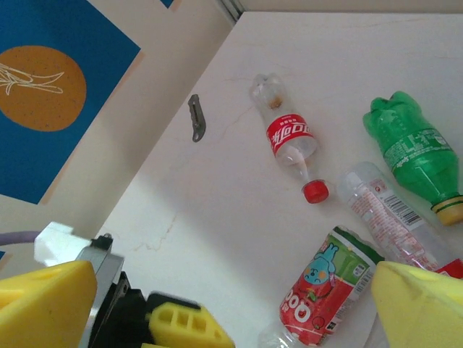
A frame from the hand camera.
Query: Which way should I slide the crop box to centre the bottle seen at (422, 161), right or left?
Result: right
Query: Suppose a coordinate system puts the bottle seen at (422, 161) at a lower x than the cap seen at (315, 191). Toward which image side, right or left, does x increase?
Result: left
